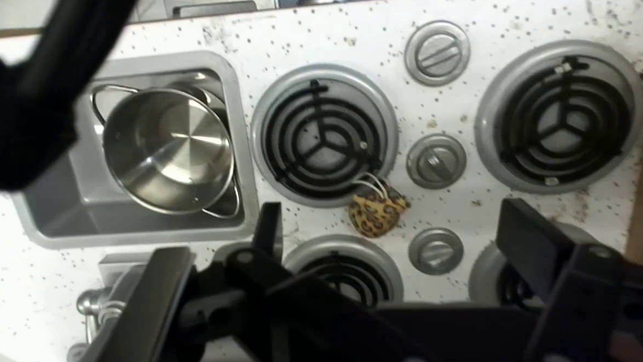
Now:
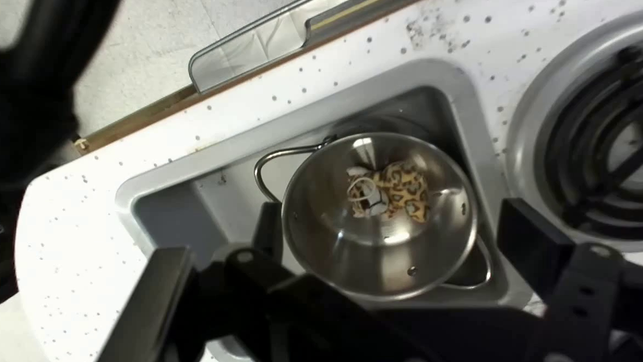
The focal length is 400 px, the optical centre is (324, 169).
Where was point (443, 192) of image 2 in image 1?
[215, 144]
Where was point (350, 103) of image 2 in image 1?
[160, 65]
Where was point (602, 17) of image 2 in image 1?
[307, 59]
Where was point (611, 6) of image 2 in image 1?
[312, 55]
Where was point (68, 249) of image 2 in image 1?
out of view
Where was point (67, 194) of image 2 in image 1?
out of view
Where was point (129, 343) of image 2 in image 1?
on the gripper
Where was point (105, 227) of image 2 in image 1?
out of view
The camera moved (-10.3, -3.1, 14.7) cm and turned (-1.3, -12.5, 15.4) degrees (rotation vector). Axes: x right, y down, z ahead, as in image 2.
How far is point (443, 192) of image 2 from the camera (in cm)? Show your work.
Match in image 1: (215, 144)
Lens distortion: small
With the camera's turn undone = (215, 144) rotated by (1.3, 12.5, -15.4) degrees = (300, 153)
Parallax in x = 300 - 443 = -143 px
Pixels from centre = 300 - 324 = -24 px
Depth = (focal length * move right - pixels from centre * move ahead) / parallax = (400 * (-10.3) - (-24) * 14.7) / (-143) = (-4120 - (-352.8)) / (-143) = -3767.2 / (-143) = 26.3 cm
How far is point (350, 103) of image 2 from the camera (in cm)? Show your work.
Match in image 1: (160, 65)
Lens distortion: small
With the camera's turn undone = (160, 65) rotated by (1.3, 12.5, -15.4) degrees = (233, 96)
Parallax in x = 233 - 350 = -117 px
Pixels from centre = 233 - 324 = -91 px
Depth = (focal length * move right - pixels from centre * move ahead) / parallax = (400 * (-10.3) - (-91) * 14.7) / (-117) = (-4120 - (-1337.7)) / (-117) = -2782.3 / (-117) = 23.8 cm
